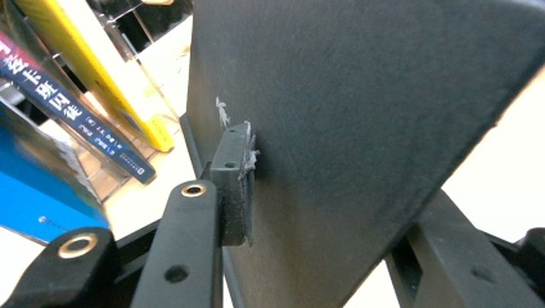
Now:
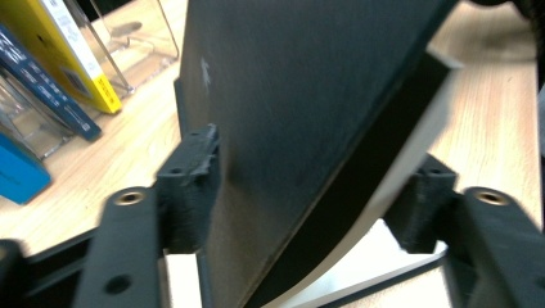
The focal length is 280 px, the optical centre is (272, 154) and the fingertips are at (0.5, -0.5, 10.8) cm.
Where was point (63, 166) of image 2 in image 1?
[121, 210]
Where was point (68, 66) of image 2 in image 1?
[123, 108]
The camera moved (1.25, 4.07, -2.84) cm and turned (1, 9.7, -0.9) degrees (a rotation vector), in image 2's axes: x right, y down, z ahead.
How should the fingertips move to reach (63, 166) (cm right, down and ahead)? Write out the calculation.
In image 1: (121, 210)
Lens distortion: small
Without the rotation = (121, 210) rotated by (-1, -9.7, 0.9) degrees = (51, 219)
Parallax in y = 219 - 166 = 53 px
Pixels from centre = 219 - 154 = 65 px
Depth = (focal length × move down - pixels from centre × move ahead) / parallax = (280 × 4.07 - 65 × (-2.84)) / 53 = (1139.6 - (-184.6)) / 53 = 1324.2 / 53 = 25.0 cm
Right of the camera ≈ -18.9 cm
Down from the camera ≈ 1.1 cm
From the fingertips = (right, down, depth) - fingertips = (-18.9, 1.1, 25.0) - (0.5, -0.5, 10.8) = (-19.4, 1.6, 14.2) cm
Between the fingers? no
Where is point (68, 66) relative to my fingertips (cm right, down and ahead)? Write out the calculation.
In image 1: (123, 108)
Lens distortion: small
Without the rotation = (123, 108) rotated by (-1, -9.7, 0.9) degrees = (57, 105)
Parallax in y = 105 - 66 = 39 px
Pixels from centre = 105 - 154 = -49 px
Depth = (focal length × move down - pixels from centre × move ahead) / parallax = (280 × 4.07 - (-49) × (-2.84)) / 39 = (1139.6 - 139.16) / 39 = 1000.44 / 39 = 25.7 cm
Right of the camera ≈ -18.9 cm
Down from the camera ≈ -8.2 cm
From the fingertips = (right, down, depth) - fingertips = (-18.9, -8.2, 25.7) - (0.5, -0.5, 10.8) = (-19.4, -7.7, 14.9) cm
Between the fingers? no
